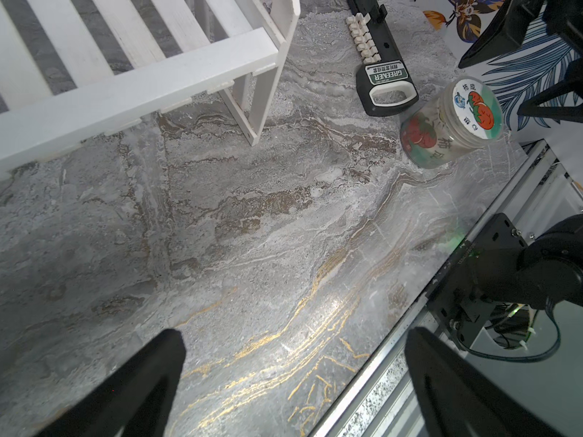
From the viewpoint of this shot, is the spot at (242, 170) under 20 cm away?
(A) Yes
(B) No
(B)
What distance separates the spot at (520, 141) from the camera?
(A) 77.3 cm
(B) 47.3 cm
(B)
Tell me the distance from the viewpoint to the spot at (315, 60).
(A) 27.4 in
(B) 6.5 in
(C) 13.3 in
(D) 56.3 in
(C)
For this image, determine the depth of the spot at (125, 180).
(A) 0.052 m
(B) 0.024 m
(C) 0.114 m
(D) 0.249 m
(D)
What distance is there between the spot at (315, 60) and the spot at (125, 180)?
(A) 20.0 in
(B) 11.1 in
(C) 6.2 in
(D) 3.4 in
(B)
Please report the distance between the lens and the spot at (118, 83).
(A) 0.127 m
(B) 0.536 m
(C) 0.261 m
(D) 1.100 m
(A)
